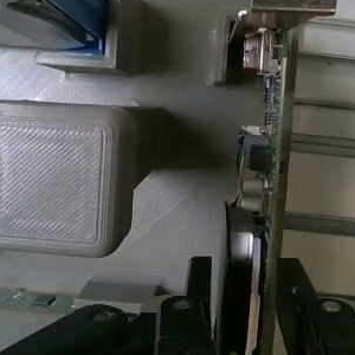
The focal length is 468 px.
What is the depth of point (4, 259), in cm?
22.8
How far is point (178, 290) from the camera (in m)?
0.23
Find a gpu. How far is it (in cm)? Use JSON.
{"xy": [268, 147], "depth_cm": 15.5}
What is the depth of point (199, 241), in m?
0.23
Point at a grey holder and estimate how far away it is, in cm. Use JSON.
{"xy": [55, 178], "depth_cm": 8.4}
